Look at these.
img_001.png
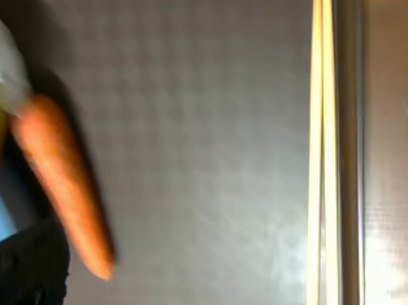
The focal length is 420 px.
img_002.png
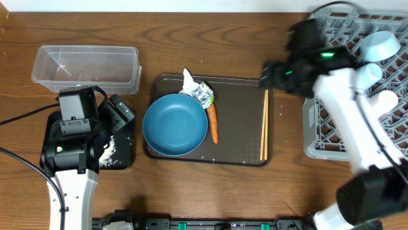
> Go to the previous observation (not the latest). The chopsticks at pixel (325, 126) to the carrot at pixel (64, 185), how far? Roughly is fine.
17 cm
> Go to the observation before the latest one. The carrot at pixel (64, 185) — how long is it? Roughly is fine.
12 cm
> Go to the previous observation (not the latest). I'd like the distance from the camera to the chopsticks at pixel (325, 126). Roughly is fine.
25 cm
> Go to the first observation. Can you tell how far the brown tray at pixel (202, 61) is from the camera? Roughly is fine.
26 cm
